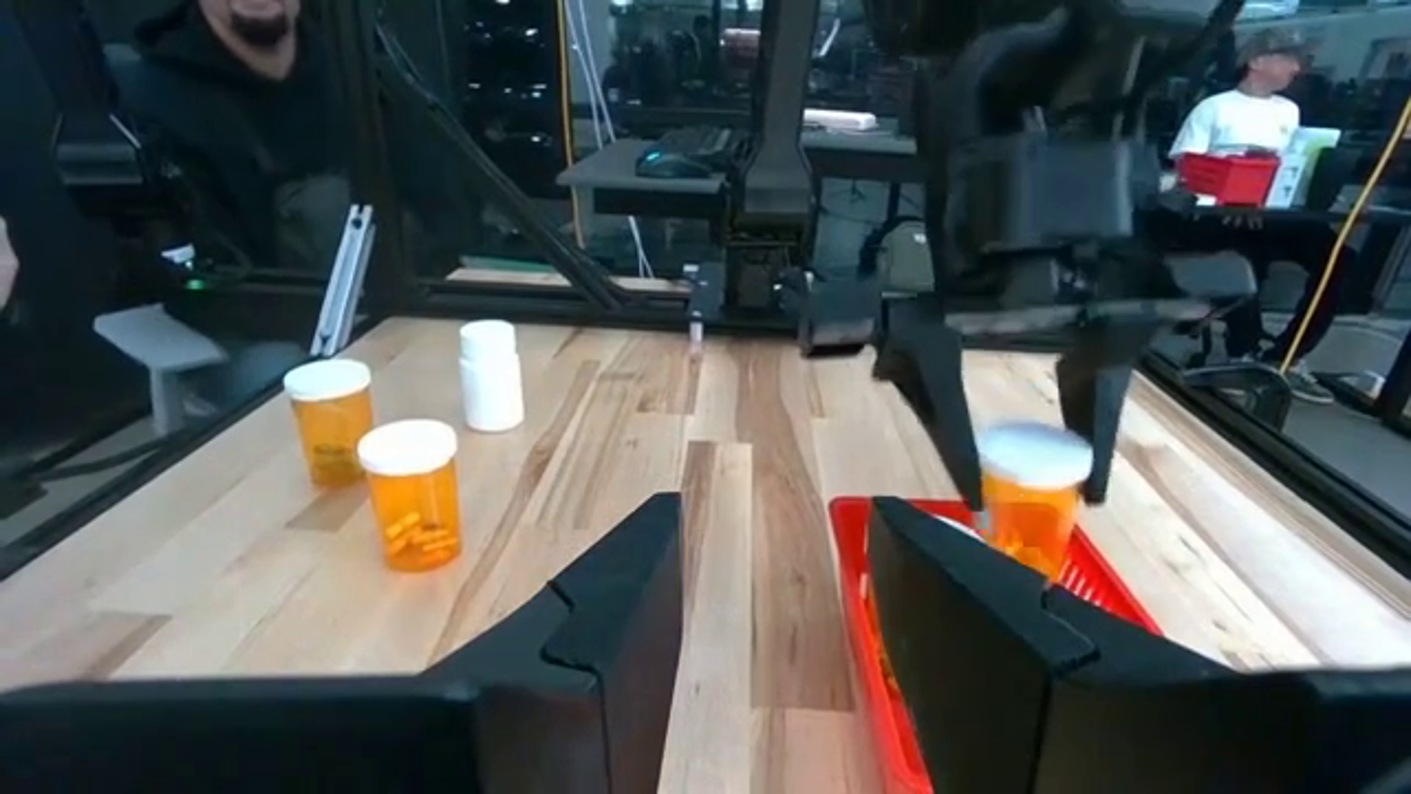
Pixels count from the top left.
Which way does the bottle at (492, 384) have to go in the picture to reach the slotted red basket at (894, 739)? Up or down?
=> Down.
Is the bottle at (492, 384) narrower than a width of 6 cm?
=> Yes.
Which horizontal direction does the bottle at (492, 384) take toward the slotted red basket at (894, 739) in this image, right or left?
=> Right.
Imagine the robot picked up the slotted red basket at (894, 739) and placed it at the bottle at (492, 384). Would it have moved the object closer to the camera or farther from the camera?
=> Farther.
